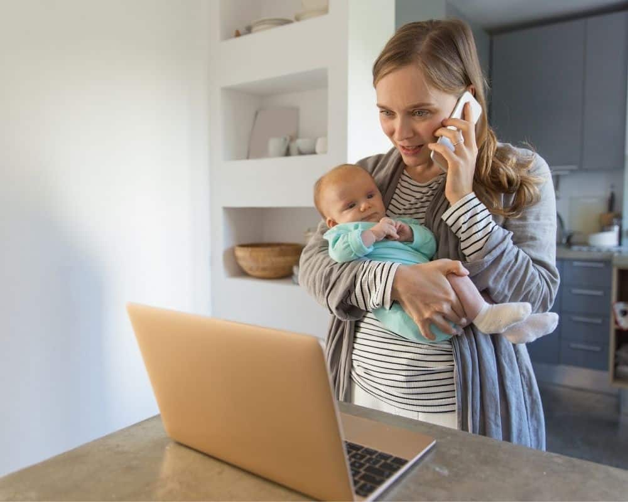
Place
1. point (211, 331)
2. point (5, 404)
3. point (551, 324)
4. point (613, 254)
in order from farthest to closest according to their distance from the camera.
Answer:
point (613, 254) → point (5, 404) → point (551, 324) → point (211, 331)

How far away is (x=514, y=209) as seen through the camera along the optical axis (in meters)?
1.08

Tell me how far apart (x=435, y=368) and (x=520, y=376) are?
197 mm

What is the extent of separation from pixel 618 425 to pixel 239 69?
2846mm

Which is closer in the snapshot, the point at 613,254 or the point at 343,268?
the point at 343,268

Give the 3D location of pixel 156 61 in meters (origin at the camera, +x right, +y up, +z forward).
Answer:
(-0.71, 0.86, 2.37)

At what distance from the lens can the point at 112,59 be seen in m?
2.18

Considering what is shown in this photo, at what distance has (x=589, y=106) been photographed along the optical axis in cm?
363

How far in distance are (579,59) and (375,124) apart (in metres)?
2.15

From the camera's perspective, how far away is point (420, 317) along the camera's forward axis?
3.30 ft

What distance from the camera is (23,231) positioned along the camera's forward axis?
1.92 meters

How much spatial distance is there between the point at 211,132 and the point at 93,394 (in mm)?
1368

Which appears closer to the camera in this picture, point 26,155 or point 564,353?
point 26,155

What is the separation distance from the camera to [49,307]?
200 cm

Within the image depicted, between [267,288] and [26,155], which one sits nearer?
[26,155]

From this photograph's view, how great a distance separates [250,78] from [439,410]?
6.30ft

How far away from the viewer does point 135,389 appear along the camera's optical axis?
2.33 m

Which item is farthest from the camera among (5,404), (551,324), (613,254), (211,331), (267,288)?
(613,254)

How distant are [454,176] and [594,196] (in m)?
3.38

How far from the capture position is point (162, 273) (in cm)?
245

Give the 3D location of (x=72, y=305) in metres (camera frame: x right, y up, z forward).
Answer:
(-0.95, -0.21, 2.07)

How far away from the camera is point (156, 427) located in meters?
0.87

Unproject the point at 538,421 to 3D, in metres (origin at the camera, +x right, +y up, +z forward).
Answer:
(0.49, -0.38, 1.15)
